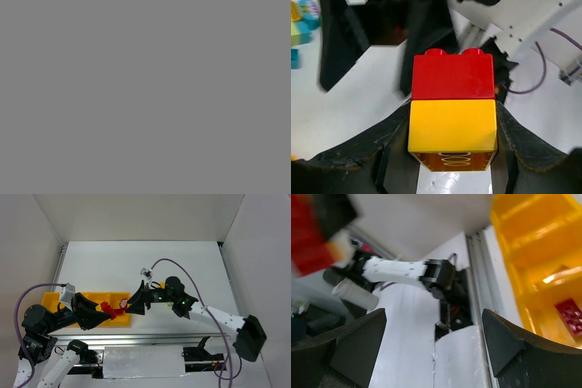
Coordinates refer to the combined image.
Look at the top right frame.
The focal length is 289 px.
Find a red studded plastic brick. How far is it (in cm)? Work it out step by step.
Location: (454, 77)
Edge pixels: (412, 74), (493, 73)
Apparent span = √((493 - 412)² + (74 - 73)²) = 81 px
Physical span ≈ 3.2 cm
Distance from the camera = focal length · physical span / apparent span = 289 · 3.2 / 81 = 11.4 cm
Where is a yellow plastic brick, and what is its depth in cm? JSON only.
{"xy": [454, 125], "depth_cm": 10.5}
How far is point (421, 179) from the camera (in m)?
0.508
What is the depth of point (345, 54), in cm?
27.5
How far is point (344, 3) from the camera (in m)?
0.274
